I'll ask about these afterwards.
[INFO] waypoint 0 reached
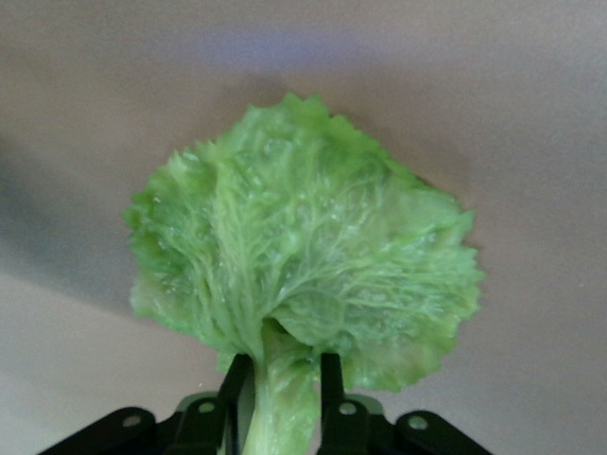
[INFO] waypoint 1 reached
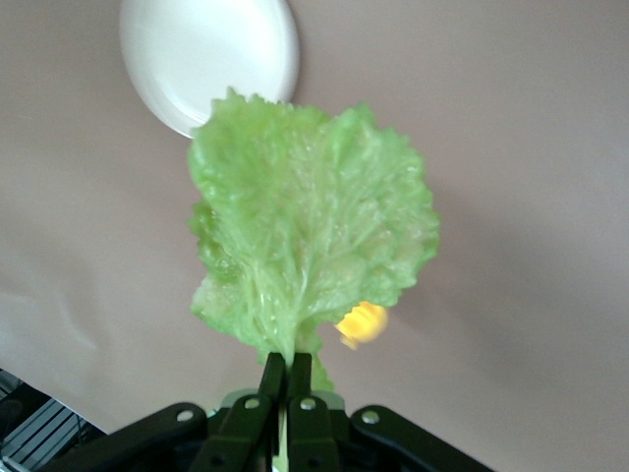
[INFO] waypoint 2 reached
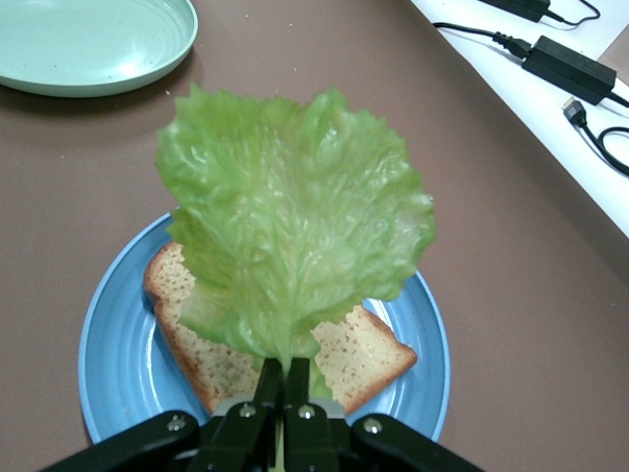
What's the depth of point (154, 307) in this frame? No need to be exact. Point (154, 307) sits 22 cm from the camera.
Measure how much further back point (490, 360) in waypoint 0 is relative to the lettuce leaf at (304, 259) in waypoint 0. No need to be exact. The distance from the camera to point (490, 360) in waypoint 0 minus the distance to the lettuce leaf at (304, 259) in waypoint 0 comes out to 3 cm.
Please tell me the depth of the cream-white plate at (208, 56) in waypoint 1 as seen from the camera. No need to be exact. Along the camera's viewing axis, the cream-white plate at (208, 56) in waypoint 1 is 42 cm out.
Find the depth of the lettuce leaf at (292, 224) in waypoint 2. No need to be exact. The z-distance from the camera to the lettuce leaf at (292, 224) in waypoint 2 is 14 cm.
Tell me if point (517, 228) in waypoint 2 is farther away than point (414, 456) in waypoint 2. Yes.
